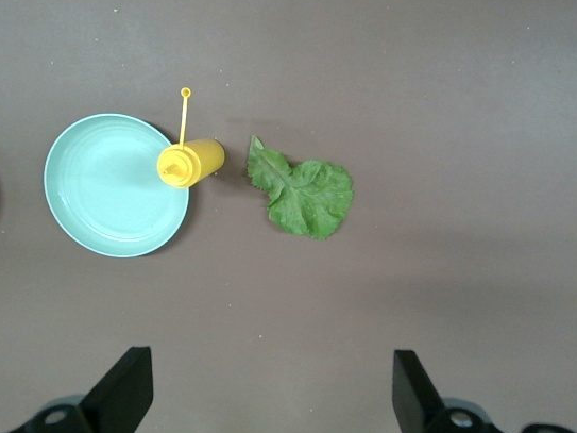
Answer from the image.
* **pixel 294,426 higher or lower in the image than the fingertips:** Lower
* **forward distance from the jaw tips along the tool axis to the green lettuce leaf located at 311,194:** 419 mm
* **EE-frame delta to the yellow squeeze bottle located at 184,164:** Left: 110 mm, up: 75 mm and forward: 272 mm
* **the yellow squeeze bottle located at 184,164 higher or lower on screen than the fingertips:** Higher
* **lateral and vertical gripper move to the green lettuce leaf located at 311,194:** Right: 27 mm and up: 33 mm
